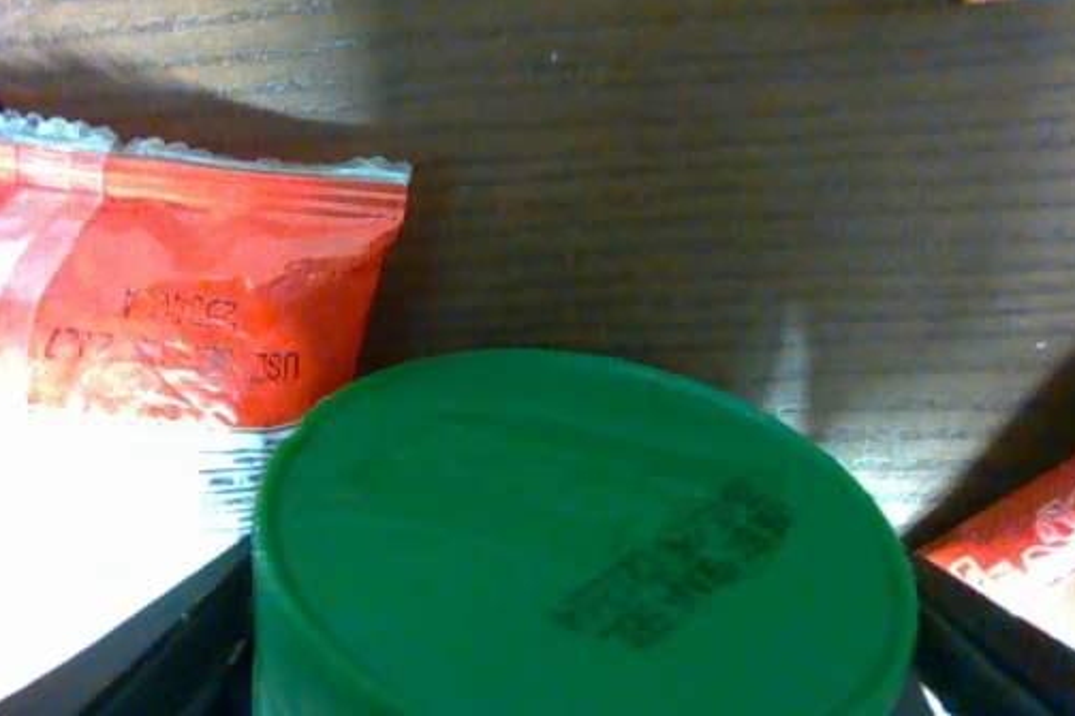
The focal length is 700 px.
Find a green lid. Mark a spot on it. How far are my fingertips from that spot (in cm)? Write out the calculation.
Where the fingertips would meet: pixel (532, 582), depth ≈ 9.5 cm
Green lid: pixel (563, 541), depth ≈ 7.1 cm
Ahead = object depth - fingertip depth = 7.1 - 9.5 = -2.4 cm
Right of the fingertips ≈ 0.3 cm
Down from the fingertips ≈ -1.3 cm
Total distance = √(ahead² + right² + down²) = √((-2.4)² + 0.3² + (-1.3)²) = 2.7 cm
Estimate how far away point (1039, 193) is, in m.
0.089
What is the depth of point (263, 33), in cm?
9.4
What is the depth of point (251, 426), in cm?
8.7
